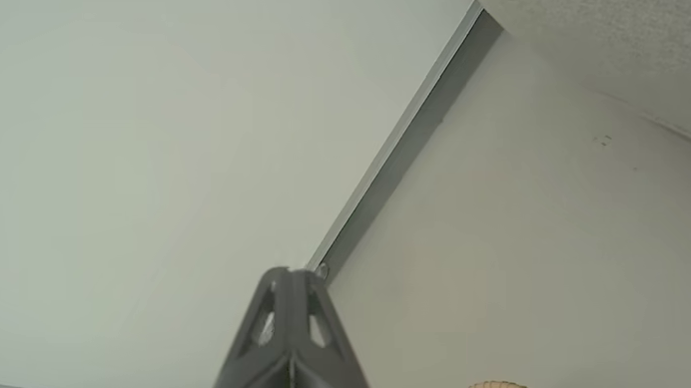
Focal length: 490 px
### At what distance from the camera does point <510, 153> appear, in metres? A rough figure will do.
~0.67 meters

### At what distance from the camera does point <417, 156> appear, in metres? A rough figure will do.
~0.82 meters

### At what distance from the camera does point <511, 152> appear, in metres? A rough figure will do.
~0.67 meters

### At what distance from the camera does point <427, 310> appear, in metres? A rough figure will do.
~0.69 meters

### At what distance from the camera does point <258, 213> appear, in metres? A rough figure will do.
~0.76 meters

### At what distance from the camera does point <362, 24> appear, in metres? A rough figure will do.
~0.67 meters

